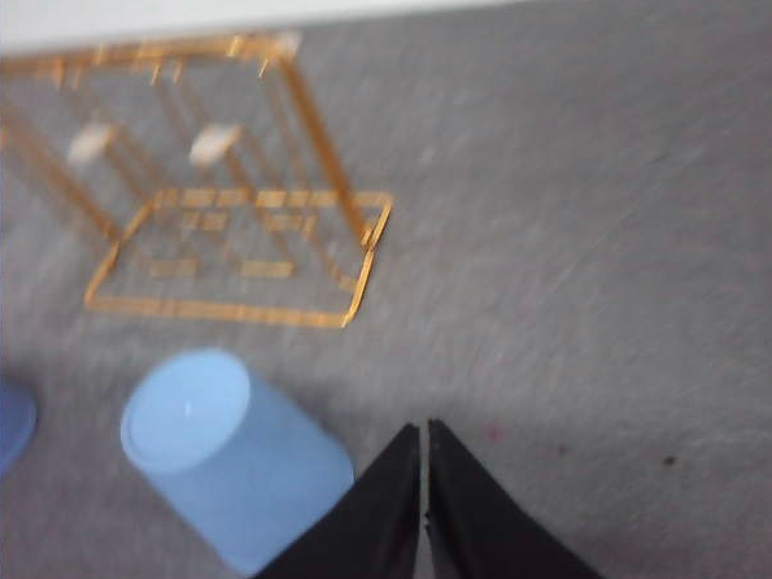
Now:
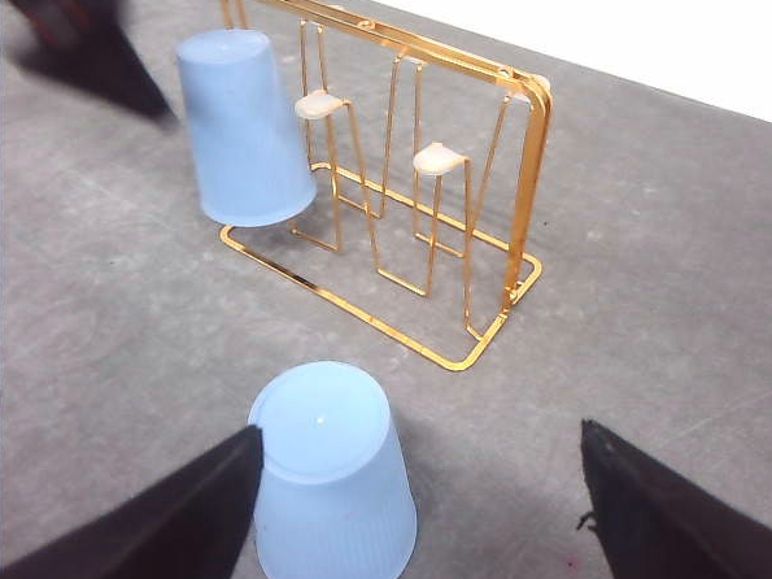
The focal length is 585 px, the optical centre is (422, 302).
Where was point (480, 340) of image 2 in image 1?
[356, 288]
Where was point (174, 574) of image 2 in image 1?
on the gripper
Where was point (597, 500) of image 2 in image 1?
on the gripper
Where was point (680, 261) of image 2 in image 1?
[508, 145]
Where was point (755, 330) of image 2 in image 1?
[588, 175]
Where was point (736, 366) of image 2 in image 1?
[581, 212]
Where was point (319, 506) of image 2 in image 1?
[222, 477]
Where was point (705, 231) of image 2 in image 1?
[521, 111]
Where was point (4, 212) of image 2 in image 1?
out of view
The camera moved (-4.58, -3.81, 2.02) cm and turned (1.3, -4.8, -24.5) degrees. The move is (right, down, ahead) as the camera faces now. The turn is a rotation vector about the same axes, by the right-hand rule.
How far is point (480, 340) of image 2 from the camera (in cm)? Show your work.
Match in image 1: (356, 288)
Lens distortion: small
With the camera's turn undone = (356, 288) rotated by (-1.3, 4.8, 24.5) degrees = (413, 285)
Shift in x = 413 − 480 = -67 px
Pixels from centre = 413 − 422 = -9 px
Depth = (focal length × move right − pixels from centre × move ahead) ÷ shift = (585 × (-4.58) − (-9) × 2.02) ÷ (-67) = (-2679.3 − (-18.18)) ÷ (-67) = -2661.12 ÷ (-67) = 39.7 cm
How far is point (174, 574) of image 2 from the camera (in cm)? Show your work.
Match in image 1: it moves with the camera, so can't triangulate
Estimated depth ≈ 8.7 cm
